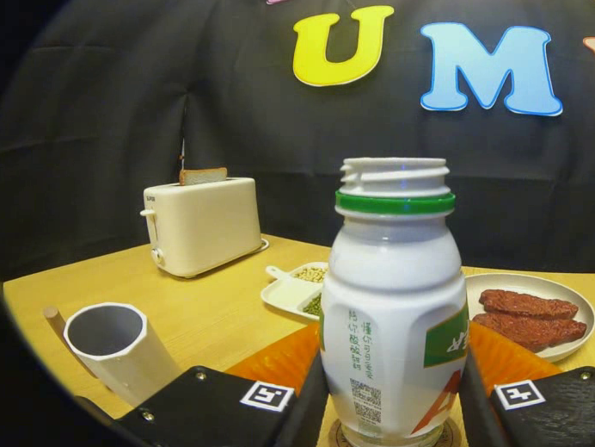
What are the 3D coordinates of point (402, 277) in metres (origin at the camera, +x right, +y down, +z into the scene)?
(0.029, 0.018, 0.074)

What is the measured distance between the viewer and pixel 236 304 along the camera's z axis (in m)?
0.38

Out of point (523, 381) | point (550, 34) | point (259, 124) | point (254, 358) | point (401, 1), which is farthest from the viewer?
point (259, 124)

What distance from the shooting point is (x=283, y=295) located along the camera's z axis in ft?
1.25

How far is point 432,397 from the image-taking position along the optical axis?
0.08 m

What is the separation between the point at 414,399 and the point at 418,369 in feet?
0.07

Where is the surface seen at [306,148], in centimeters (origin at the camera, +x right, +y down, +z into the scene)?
(1.7, -23.5, 76.3)

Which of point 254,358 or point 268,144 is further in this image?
point 268,144

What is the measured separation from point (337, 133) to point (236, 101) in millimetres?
463

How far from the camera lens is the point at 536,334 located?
185mm

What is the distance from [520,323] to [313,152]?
66.9 cm

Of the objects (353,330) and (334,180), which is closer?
(353,330)

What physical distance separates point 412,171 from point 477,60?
0.66 m

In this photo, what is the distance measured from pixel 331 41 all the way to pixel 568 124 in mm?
702

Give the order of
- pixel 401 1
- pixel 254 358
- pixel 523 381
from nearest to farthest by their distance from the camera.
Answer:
pixel 523 381
pixel 254 358
pixel 401 1

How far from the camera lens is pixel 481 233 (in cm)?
52.7

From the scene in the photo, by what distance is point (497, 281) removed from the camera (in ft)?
1.03

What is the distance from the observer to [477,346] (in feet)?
0.29

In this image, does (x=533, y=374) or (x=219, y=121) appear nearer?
(x=533, y=374)

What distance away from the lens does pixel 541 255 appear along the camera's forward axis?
0.45m

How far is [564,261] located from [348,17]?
0.98m

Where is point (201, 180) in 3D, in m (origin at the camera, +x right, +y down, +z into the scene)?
(-0.198, -0.091, 0.539)

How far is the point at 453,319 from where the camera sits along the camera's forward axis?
0.244ft
